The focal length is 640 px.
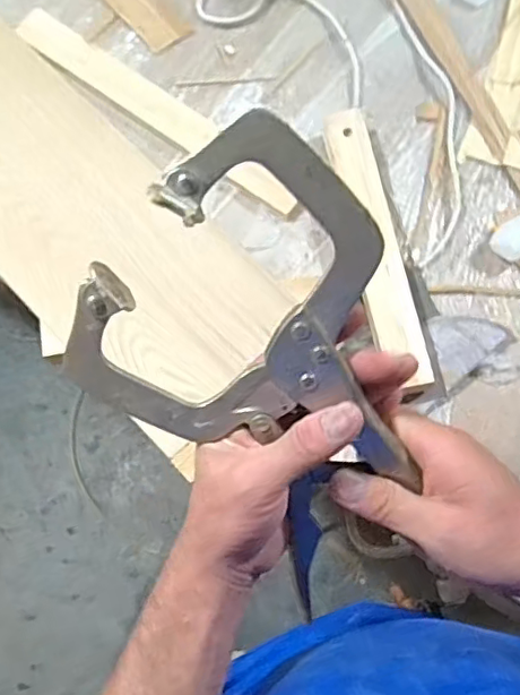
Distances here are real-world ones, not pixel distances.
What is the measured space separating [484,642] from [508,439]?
263 millimetres

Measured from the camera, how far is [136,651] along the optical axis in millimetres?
332

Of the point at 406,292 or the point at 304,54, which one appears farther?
the point at 304,54

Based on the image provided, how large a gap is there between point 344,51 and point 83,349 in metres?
0.558

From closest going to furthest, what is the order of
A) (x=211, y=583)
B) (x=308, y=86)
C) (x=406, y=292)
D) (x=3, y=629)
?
(x=211, y=583)
(x=406, y=292)
(x=308, y=86)
(x=3, y=629)

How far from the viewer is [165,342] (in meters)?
0.567

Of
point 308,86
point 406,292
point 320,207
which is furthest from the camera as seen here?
point 308,86

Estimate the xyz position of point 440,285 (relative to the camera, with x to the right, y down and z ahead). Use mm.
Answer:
(179, -58, 648)

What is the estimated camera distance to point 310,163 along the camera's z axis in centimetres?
29.5

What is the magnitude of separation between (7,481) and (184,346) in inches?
38.34

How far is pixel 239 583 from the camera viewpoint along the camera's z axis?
0.347 m

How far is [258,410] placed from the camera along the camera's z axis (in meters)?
0.337

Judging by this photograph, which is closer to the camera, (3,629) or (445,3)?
(445,3)

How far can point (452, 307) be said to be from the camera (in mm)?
635

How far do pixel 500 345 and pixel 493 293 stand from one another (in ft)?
0.185

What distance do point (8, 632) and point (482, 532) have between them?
4.052 ft

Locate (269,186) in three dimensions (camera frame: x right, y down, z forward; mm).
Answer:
(9, -159, 669)

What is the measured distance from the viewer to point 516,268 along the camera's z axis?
645 millimetres

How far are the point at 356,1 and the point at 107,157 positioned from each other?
34.9cm

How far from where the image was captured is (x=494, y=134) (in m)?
0.702

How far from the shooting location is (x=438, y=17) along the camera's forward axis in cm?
76.4

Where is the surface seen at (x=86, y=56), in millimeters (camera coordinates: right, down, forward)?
(-187, -307, 726)

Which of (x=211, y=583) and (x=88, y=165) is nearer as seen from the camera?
(x=211, y=583)
